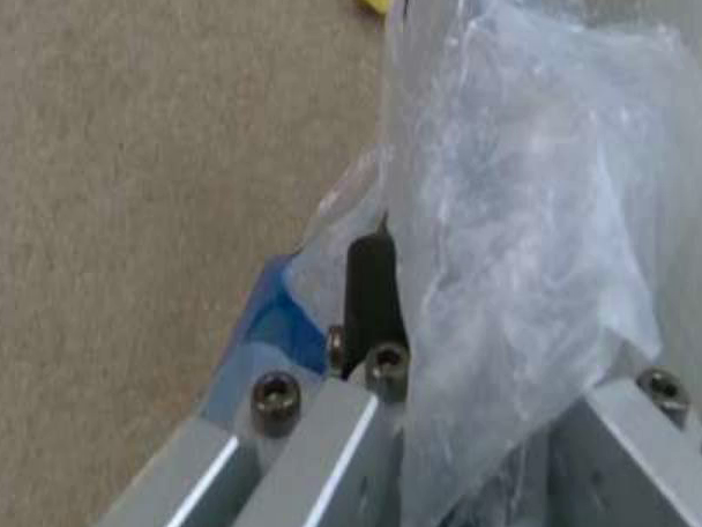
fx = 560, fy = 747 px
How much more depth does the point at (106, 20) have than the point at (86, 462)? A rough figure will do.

That's about 8 cm.

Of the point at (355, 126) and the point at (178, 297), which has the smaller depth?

The point at (178, 297) is closest.

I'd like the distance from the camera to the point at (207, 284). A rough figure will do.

Depth: 36 cm.

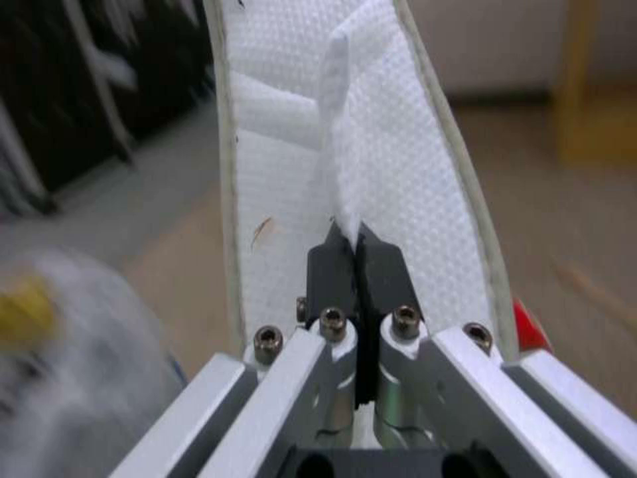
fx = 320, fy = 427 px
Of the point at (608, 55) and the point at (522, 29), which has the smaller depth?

The point at (608, 55) is closest.

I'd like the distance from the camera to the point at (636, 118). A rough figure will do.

Depth: 84 cm.

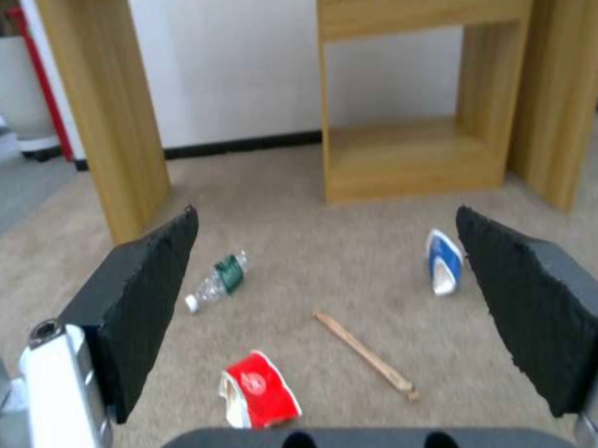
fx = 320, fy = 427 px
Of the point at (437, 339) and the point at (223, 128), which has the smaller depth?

The point at (437, 339) is closest.

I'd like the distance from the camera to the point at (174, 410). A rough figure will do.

Depth: 59 cm.

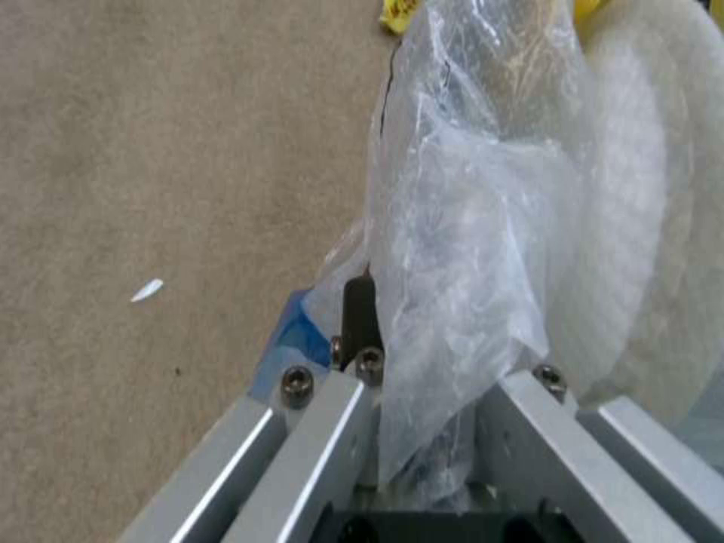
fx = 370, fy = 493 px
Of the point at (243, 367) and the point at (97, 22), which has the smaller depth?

The point at (243, 367) is closest.

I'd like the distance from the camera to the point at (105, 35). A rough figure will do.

Depth: 42 cm.

